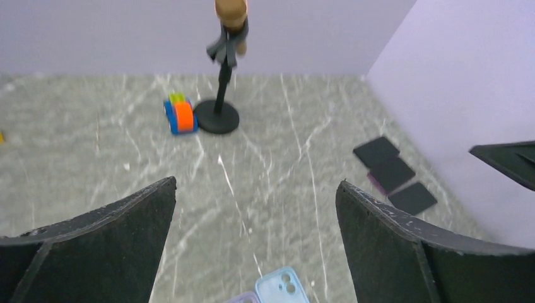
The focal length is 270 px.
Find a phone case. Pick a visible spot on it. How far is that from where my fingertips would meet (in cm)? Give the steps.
Where the fingertips would meet: pixel (255, 185), depth: about 14.9 cm
Phone case: pixel (279, 288), depth: about 45.0 cm
Ahead = object depth - fingertip depth = 45.0 - 14.9 = 30.1 cm
Right of the fingertips: about 2.8 cm
Down from the fingertips: about 20.7 cm
Straight-line distance = sqrt(ahead^2 + right^2 + down^2) = sqrt(30.1^2 + 2.8^2 + 20.7^2) = 36.6 cm
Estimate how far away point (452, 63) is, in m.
0.73
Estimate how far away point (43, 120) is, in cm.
51.3
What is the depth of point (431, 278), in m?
0.06
